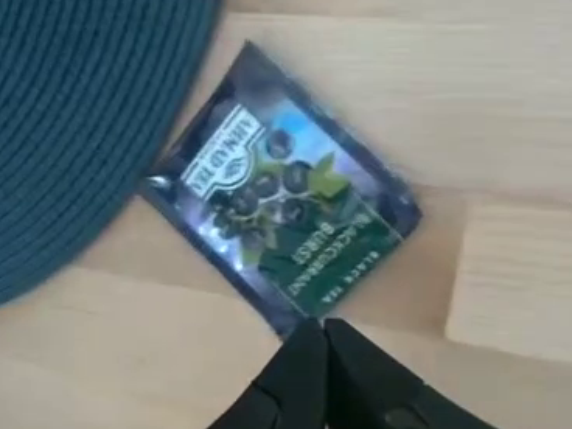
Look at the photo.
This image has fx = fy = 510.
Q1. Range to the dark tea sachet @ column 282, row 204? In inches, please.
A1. Looks like 6.3 in.

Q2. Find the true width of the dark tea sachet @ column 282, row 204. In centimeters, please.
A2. About 7.4 cm.

